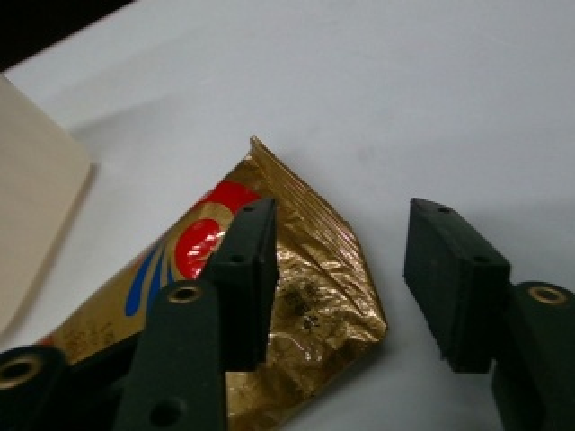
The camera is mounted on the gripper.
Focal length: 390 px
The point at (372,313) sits 10.5 cm from the camera.
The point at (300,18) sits 23.3 cm from the camera.
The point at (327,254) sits 10.6 cm from the camera.
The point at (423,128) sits 14.7 cm from the camera.
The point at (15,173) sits 20.9 cm from the camera.
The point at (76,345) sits 12.3 cm from the camera.
